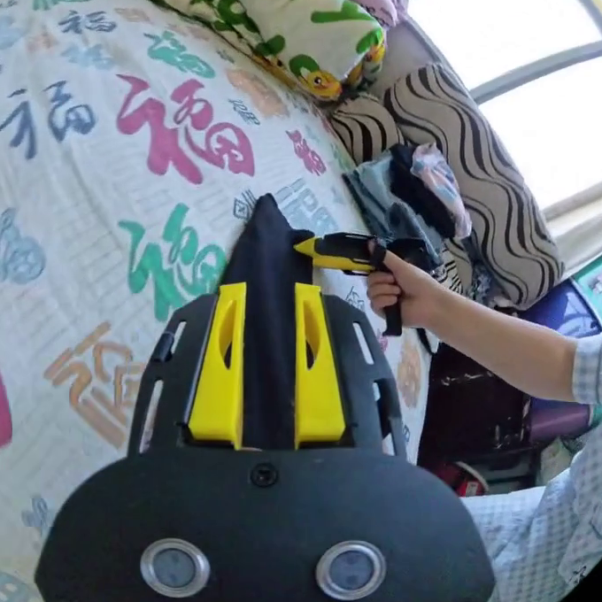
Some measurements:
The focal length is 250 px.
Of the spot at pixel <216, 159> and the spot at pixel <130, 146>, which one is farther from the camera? It's the spot at pixel <216, 159>.
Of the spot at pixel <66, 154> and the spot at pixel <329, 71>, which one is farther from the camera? It's the spot at pixel <329, 71>.
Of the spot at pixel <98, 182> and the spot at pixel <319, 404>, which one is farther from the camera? It's the spot at pixel <98, 182>.
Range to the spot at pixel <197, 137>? It's about 21.3 cm away.
